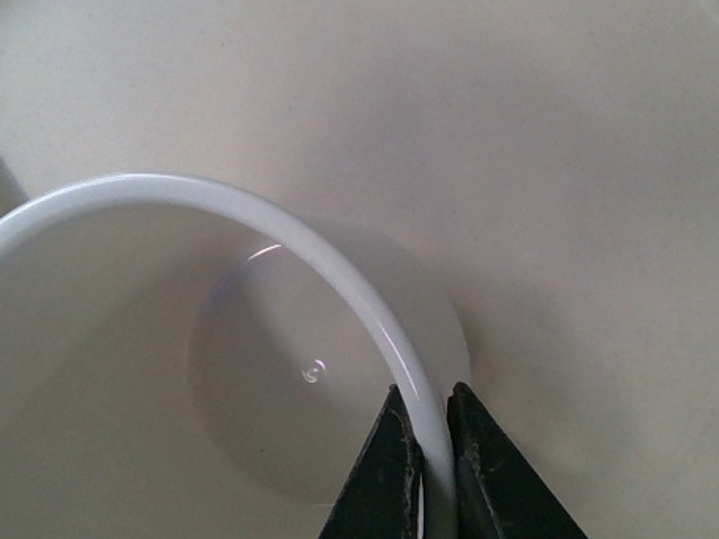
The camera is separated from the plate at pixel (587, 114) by 183 millimetres.
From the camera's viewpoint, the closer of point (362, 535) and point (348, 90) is point (362, 535).
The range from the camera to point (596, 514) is 175 millimetres.
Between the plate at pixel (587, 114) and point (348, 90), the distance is 72 millimetres.
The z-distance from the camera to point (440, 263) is 185 millimetres.
